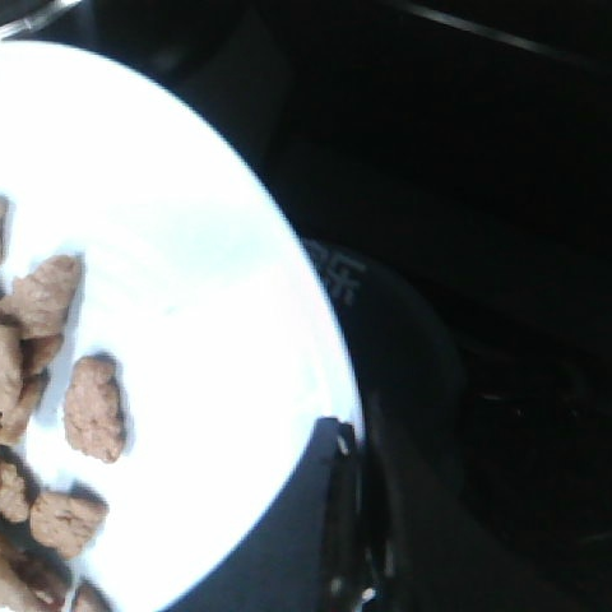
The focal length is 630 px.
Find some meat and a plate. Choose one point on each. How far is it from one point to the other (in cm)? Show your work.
Meat: at (92, 420), depth ≈ 15.0 cm
Plate: at (200, 293), depth ≈ 13.8 cm
Offset across the image ≈ 4.1 cm
Depth offset = 15.0 − 13.8 = 1.2 cm
Distance = √(offset across the image² + depth offset²) = √(4.1² + 1.2²) = 4.3 cm
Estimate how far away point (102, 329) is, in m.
0.150
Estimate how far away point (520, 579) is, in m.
0.066
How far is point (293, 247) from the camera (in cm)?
11.7
